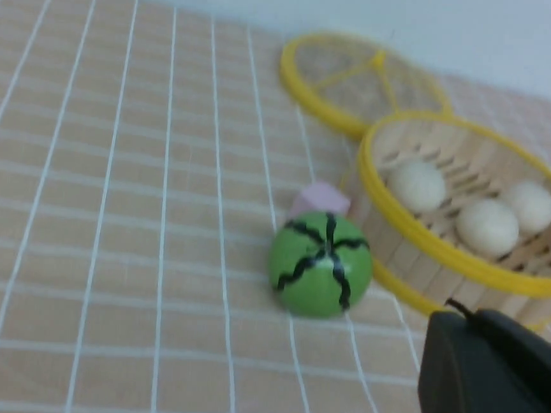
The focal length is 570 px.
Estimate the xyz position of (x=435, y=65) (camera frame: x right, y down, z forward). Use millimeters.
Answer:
(224, -198, 826)

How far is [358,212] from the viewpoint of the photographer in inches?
19.24

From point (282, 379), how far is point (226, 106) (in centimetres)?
32.2

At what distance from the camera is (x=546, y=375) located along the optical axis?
3.73 inches

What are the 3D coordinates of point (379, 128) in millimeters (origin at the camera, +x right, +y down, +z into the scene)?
(96, -73, 545)

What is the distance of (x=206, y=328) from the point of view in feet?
1.275

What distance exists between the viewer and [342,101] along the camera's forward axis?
664 millimetres

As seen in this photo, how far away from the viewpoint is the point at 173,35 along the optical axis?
0.694m

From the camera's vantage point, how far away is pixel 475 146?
610 mm

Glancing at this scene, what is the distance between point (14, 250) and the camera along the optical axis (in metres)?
0.386

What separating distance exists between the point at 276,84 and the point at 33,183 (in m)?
0.329

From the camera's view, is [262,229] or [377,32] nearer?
[262,229]

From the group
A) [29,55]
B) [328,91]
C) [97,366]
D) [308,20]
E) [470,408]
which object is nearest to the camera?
[470,408]

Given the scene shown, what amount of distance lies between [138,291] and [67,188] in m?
0.113

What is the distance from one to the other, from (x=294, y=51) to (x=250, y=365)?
452 millimetres

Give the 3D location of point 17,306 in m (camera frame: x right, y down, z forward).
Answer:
(-0.162, 0.063, 0.355)

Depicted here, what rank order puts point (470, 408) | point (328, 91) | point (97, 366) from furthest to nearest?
point (328, 91)
point (97, 366)
point (470, 408)

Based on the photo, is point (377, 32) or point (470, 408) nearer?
point (470, 408)

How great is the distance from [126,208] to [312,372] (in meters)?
0.190

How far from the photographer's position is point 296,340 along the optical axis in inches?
15.98

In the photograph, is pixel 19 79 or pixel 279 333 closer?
pixel 279 333

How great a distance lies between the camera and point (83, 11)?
672 millimetres

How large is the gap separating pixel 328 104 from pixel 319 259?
11.83 inches
